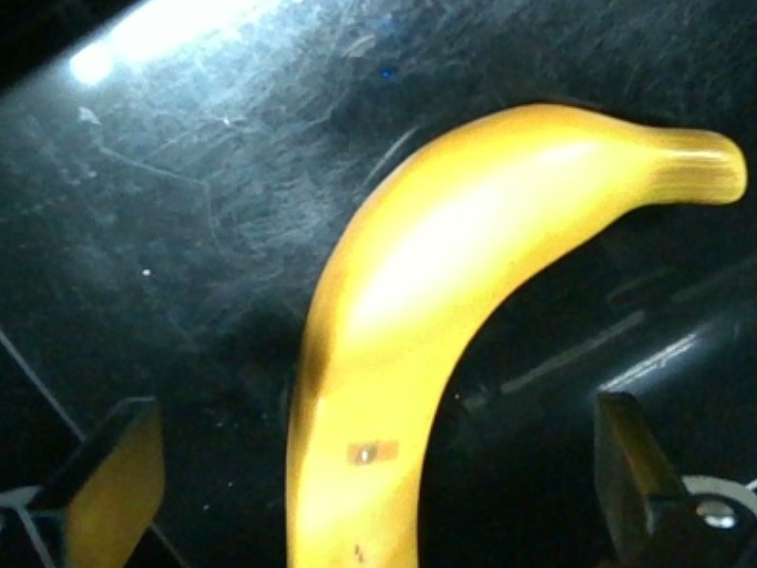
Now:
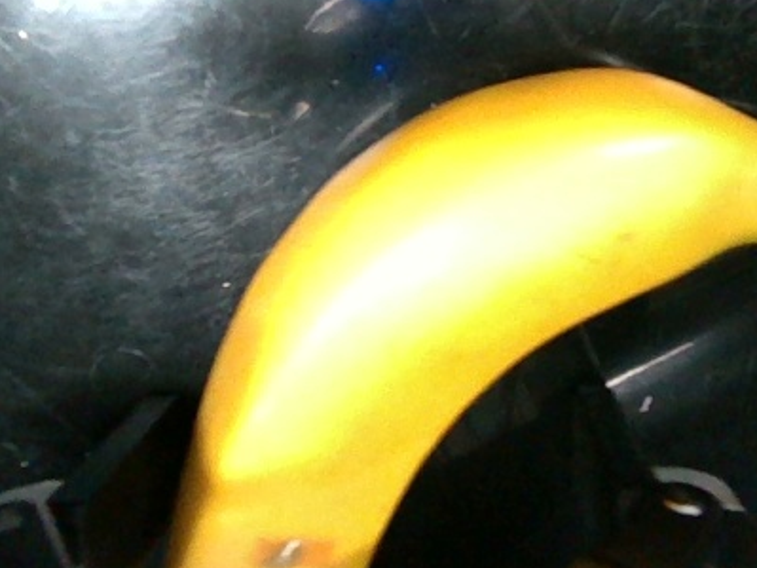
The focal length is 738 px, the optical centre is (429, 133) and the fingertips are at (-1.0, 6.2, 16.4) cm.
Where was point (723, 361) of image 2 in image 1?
[715, 331]
